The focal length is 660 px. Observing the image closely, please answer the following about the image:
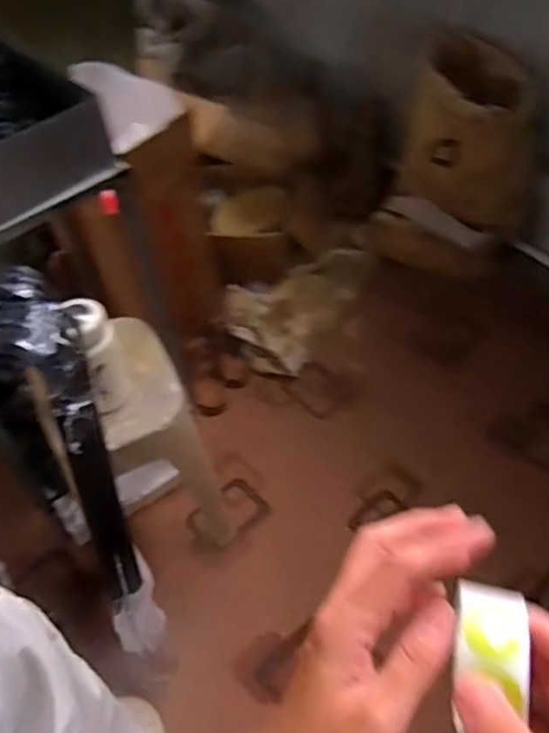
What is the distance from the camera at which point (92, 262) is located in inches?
65.45

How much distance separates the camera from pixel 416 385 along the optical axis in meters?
1.780

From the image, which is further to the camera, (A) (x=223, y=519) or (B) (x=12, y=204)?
(A) (x=223, y=519)

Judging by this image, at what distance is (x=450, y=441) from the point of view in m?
1.678

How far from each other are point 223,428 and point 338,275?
2.003ft

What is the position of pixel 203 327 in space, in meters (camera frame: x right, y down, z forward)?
(-0.202, -0.111, 1.873)

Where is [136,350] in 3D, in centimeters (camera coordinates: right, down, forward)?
(-27.0, -3.1, 129.3)

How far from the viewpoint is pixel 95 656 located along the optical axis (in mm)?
1395

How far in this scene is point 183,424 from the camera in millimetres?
1435

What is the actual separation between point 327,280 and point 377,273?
153mm

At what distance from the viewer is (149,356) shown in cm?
128.4

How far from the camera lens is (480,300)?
1.891 m

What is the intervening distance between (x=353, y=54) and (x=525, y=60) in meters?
0.530

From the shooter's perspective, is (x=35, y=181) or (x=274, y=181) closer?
(x=35, y=181)

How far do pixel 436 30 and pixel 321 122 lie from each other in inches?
20.16

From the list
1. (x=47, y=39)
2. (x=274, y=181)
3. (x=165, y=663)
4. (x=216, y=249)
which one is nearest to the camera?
(x=165, y=663)

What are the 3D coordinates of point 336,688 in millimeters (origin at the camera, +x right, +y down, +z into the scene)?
(25, 129, 263)

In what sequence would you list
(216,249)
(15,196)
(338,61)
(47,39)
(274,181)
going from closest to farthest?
(15,196)
(47,39)
(216,249)
(338,61)
(274,181)

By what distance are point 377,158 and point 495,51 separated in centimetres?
40.6

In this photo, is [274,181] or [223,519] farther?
[274,181]

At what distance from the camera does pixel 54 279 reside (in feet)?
5.543

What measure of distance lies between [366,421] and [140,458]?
592mm

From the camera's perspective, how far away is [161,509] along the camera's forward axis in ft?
5.201
